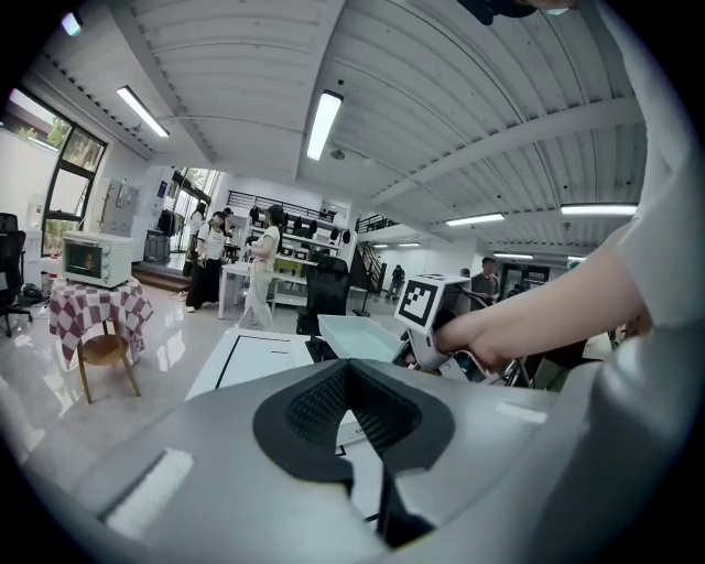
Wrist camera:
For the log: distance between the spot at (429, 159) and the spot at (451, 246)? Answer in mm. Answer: 3355 millimetres
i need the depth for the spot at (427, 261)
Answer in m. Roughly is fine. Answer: 5.00 metres
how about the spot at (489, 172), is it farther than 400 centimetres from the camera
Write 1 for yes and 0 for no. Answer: 0
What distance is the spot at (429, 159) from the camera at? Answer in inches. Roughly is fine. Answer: 80 inches
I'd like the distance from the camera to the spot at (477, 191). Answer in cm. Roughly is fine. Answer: 235 centimetres
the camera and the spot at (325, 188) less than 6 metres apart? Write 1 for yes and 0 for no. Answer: 1
